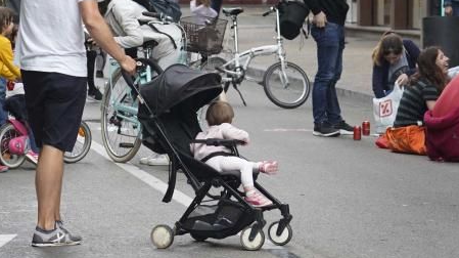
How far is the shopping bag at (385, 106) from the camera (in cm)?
1482.0
